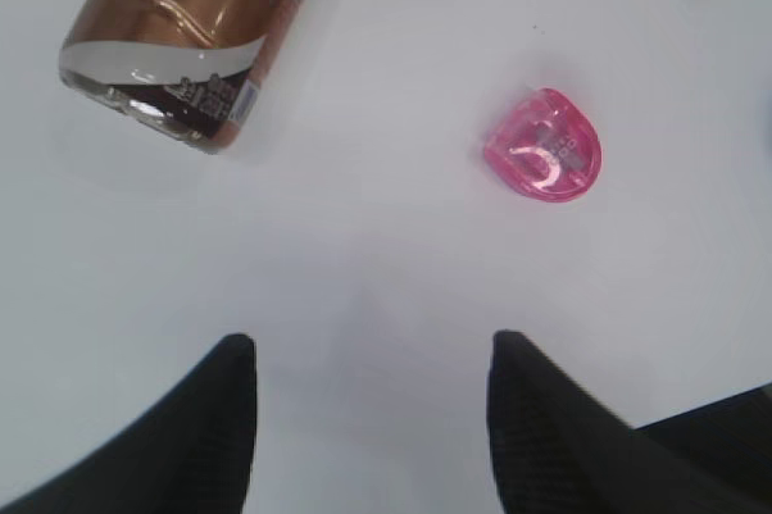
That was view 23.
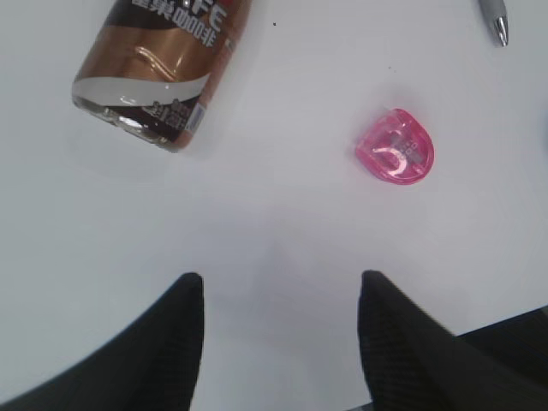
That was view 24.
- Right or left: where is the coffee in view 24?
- Left.
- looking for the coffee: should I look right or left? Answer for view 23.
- Left.
